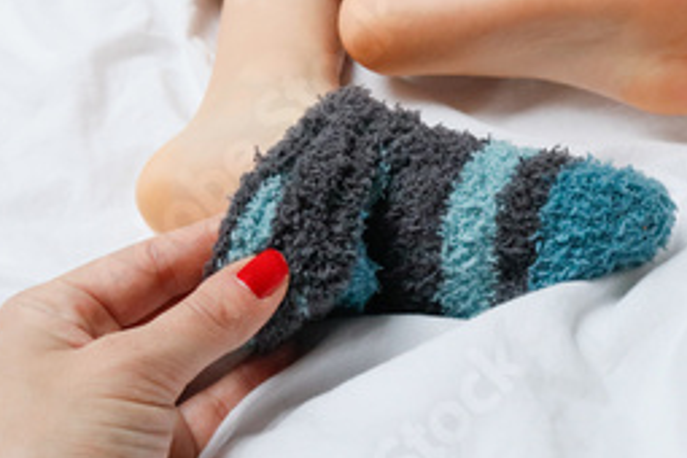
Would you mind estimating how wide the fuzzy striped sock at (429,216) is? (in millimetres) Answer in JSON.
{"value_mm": 66}
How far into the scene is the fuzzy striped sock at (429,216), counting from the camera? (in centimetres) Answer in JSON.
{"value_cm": 56.3}
